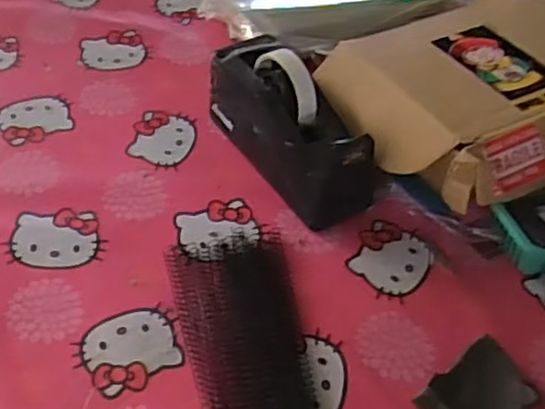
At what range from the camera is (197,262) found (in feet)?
2.124

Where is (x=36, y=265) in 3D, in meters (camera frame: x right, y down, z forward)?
(-0.217, 0.056, 0.631)

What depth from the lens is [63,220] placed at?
2.195 ft

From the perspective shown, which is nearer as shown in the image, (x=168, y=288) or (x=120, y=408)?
(x=120, y=408)

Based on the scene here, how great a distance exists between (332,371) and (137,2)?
586 mm

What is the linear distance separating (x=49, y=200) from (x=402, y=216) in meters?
0.352

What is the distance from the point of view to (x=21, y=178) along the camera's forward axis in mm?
697

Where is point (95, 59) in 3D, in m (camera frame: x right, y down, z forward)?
(-0.217, -0.178, 0.846)

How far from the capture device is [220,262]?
2.124 ft

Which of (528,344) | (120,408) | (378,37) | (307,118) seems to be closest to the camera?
(120,408)

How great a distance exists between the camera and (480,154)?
0.655m

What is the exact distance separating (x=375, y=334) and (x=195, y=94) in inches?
14.28

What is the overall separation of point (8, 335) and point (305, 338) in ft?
0.830

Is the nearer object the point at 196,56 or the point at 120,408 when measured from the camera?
the point at 120,408

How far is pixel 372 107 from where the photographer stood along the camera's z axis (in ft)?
2.325

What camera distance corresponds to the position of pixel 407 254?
67.4 cm

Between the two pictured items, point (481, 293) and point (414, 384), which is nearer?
point (414, 384)

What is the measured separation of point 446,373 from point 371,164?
0.204 metres

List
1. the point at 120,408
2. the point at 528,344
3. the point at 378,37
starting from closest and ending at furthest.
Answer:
the point at 120,408
the point at 528,344
the point at 378,37

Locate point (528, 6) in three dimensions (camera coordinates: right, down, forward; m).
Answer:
(0.320, -0.248, 0.885)

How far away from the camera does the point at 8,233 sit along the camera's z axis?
652 millimetres

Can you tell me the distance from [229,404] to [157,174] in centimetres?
27.1

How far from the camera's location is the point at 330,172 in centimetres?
64.7
